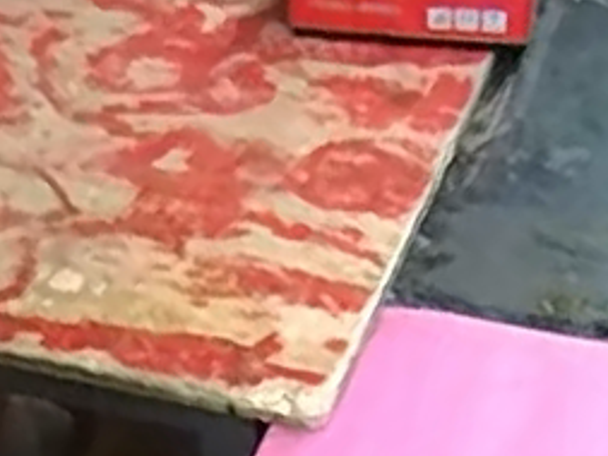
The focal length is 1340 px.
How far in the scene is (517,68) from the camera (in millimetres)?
1069

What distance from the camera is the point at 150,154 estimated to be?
96.9 cm

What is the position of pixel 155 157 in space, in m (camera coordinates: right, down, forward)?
(-0.107, -0.051, 0.966)

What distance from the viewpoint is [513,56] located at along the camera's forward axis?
42.94 inches

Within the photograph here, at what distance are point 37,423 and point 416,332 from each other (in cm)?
46.3

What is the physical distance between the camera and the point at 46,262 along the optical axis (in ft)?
2.810

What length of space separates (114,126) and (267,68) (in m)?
0.145

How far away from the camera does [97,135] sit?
99.3cm

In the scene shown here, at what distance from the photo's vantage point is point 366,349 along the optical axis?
78.6 cm

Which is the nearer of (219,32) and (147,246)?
(147,246)

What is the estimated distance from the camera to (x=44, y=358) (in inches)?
30.66

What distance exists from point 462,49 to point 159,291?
391 millimetres

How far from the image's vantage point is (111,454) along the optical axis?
0.979m

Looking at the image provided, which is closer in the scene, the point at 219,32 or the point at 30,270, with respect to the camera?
the point at 30,270

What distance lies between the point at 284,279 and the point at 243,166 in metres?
0.140

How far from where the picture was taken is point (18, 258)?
0.866m

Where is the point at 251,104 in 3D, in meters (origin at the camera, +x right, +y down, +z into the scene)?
(-0.041, -0.096, 1.033)

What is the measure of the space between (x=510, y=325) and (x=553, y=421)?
91mm

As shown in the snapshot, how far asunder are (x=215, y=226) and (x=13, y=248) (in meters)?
0.132

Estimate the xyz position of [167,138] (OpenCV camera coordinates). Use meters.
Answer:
(-0.101, -0.067, 0.988)
